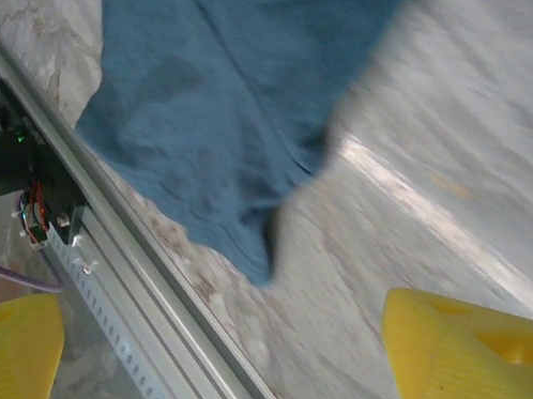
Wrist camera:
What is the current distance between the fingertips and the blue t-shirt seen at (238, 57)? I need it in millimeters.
I'd put it at 123 mm.
